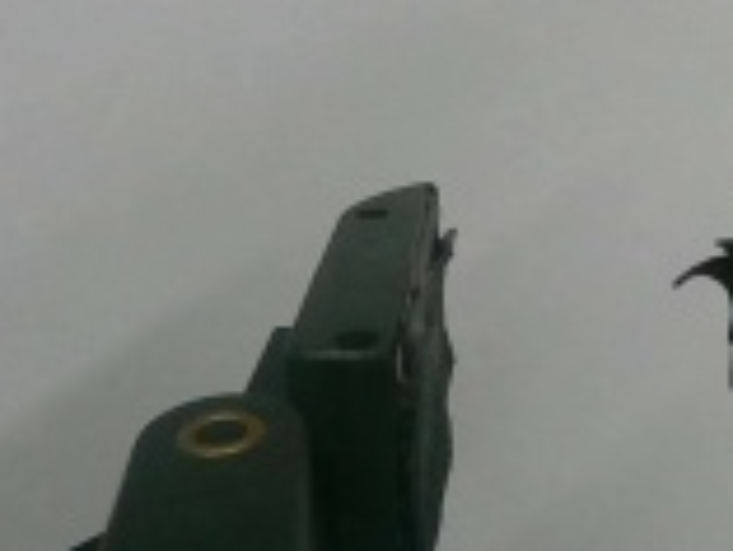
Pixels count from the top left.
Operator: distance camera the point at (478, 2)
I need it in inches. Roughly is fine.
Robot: 8 in
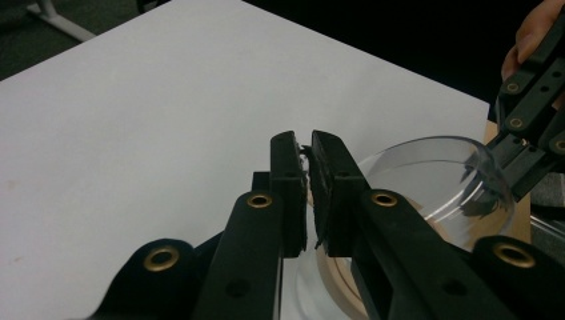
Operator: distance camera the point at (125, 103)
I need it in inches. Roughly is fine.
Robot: 13 in
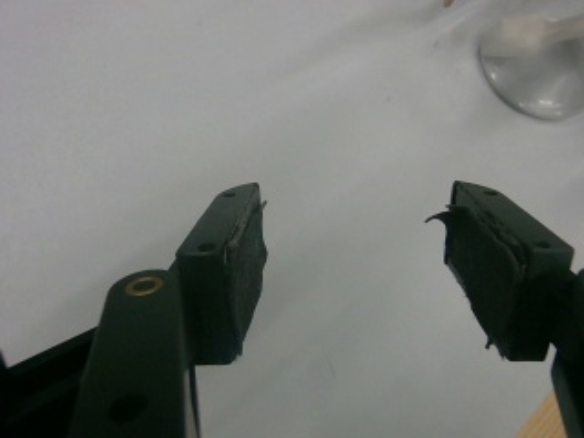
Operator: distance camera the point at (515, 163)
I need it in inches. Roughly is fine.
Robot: 8 in
